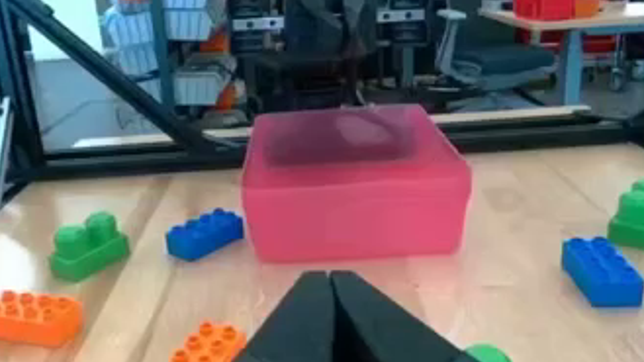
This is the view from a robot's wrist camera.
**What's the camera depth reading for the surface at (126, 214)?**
about 62.9cm

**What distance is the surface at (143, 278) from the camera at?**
about 50.2cm

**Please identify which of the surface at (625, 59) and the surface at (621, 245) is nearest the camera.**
the surface at (621, 245)

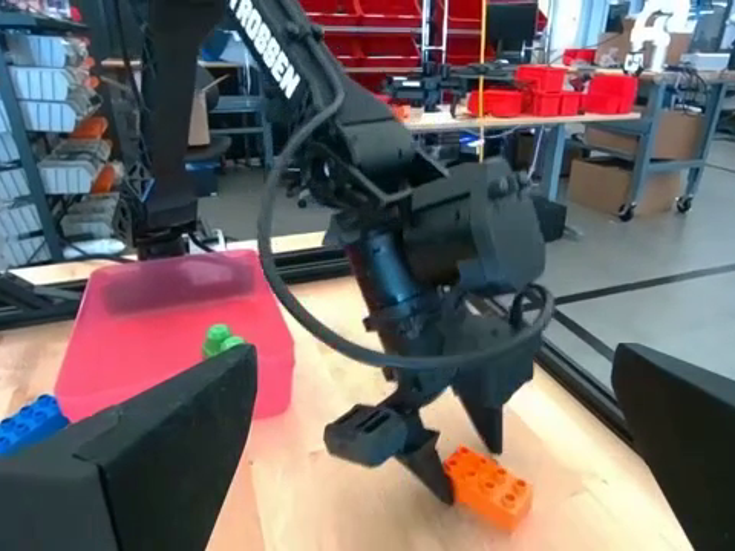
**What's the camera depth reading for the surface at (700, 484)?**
about 7.8cm

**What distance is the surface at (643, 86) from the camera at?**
about 293.3cm

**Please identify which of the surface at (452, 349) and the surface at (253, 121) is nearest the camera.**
the surface at (452, 349)

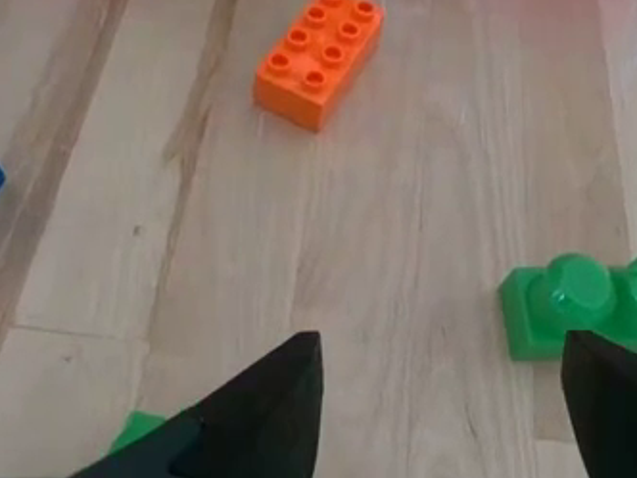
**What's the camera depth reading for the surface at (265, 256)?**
about 24.0cm

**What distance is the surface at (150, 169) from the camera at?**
about 25.4cm

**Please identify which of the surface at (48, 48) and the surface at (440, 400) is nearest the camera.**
the surface at (440, 400)

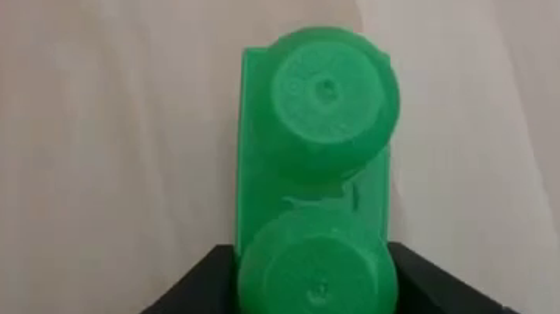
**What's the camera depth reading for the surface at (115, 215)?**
about 12.9cm

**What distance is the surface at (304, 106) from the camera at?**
about 8.6cm

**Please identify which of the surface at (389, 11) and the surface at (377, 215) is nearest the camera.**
the surface at (377, 215)

